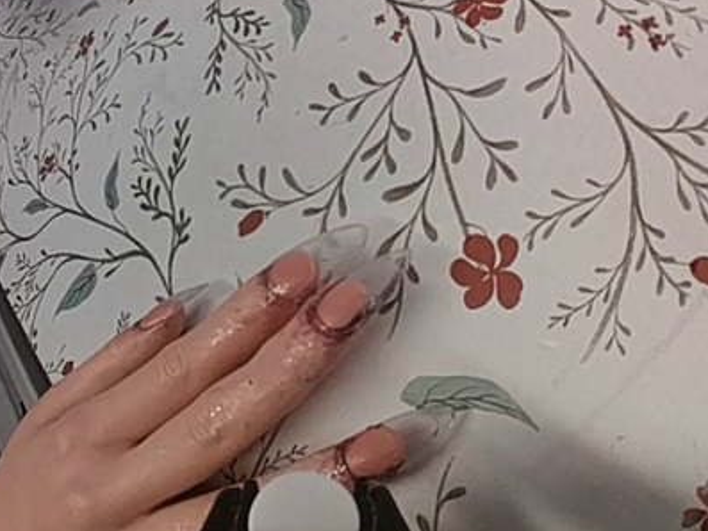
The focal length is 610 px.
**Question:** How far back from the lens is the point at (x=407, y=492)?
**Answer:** 5.0in

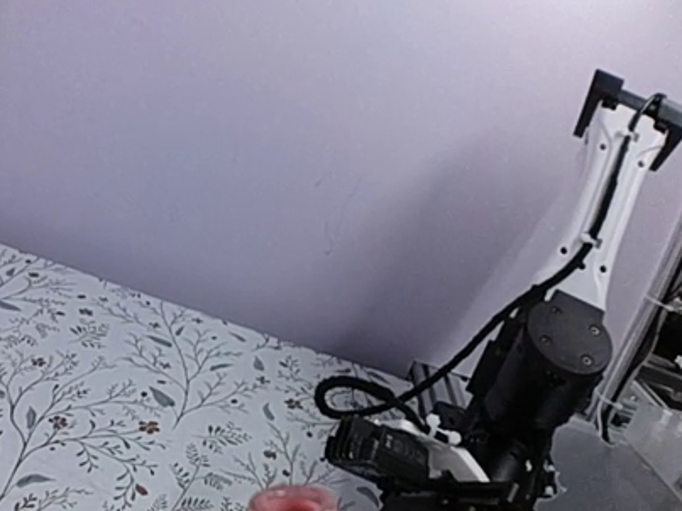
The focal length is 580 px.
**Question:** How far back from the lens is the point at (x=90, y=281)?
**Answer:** 26.0in

